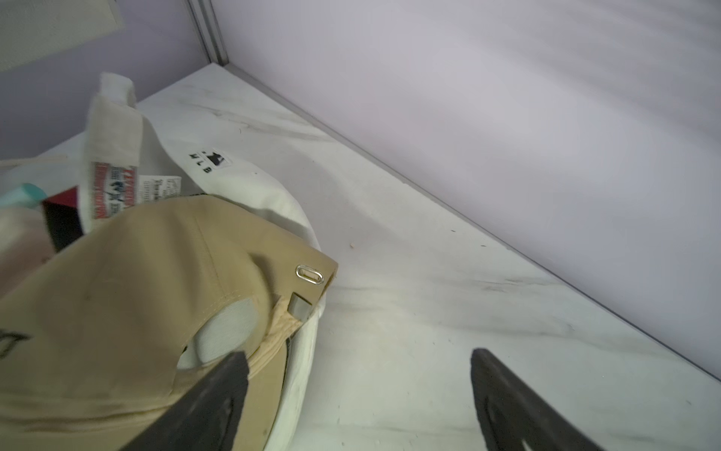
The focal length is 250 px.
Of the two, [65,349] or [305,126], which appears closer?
[65,349]

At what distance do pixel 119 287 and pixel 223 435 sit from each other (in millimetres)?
163

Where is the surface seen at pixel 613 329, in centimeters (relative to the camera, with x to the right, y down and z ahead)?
(32.1, 12.8, 31.4)

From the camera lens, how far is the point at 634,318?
1.083 ft

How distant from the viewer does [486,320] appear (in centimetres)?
30.6

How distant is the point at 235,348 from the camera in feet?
0.754

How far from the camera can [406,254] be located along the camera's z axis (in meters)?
0.338

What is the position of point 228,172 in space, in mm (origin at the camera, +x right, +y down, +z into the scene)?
(-118, -41, 234)

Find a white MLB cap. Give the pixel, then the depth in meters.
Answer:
[250,184], 0.234 meters

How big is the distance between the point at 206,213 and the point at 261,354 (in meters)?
0.123

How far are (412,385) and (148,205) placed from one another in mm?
294

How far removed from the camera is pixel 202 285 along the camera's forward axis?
0.218m

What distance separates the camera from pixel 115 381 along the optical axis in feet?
0.556

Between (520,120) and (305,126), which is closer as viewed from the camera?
(520,120)

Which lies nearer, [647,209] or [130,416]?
[130,416]

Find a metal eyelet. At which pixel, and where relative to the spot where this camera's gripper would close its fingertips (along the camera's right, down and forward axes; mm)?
[309, 274], offset (-37, -10, 107)

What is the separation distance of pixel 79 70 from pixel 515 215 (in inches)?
25.95

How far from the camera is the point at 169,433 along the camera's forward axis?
6.0 centimetres

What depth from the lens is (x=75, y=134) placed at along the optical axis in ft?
1.292
